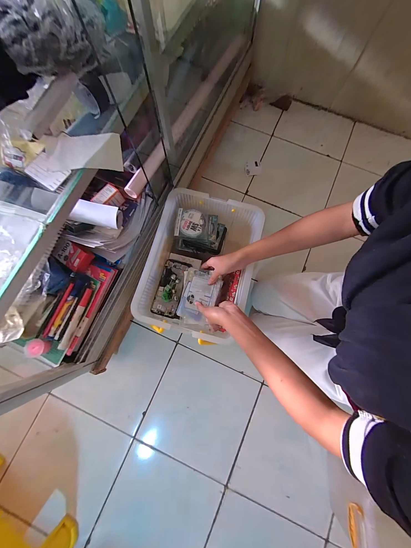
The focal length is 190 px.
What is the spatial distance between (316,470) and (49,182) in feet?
3.093

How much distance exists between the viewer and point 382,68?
679mm

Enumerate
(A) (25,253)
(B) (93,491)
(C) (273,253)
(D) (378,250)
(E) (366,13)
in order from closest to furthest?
(D) (378,250)
(A) (25,253)
(C) (273,253)
(B) (93,491)
(E) (366,13)

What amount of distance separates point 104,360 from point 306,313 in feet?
1.859

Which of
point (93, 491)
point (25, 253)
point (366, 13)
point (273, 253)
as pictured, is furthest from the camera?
point (366, 13)

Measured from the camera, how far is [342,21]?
0.651 metres

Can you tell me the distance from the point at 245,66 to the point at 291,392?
103.7cm

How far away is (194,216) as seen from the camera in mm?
537

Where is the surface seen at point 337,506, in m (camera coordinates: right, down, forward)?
(0.355, 0.627, 0.525)

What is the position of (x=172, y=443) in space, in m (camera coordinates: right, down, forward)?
(-0.098, 0.504, 0.579)

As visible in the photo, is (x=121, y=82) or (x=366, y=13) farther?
(x=366, y=13)

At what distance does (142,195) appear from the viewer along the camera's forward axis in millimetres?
509

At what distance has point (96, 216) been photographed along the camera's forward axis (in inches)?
18.16

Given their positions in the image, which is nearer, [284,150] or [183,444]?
[183,444]

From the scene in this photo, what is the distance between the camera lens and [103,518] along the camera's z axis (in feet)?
1.771

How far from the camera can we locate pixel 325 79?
0.792 metres

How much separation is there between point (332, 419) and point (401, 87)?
1.126 metres

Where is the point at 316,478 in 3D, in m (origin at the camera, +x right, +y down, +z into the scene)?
(0.322, 0.590, 0.562)

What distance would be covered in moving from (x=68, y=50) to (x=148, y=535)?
1062 millimetres

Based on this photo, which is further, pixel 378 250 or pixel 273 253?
pixel 273 253

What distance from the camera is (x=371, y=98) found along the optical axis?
2.466 ft

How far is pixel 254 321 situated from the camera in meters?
0.563

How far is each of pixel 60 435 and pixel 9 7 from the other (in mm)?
907
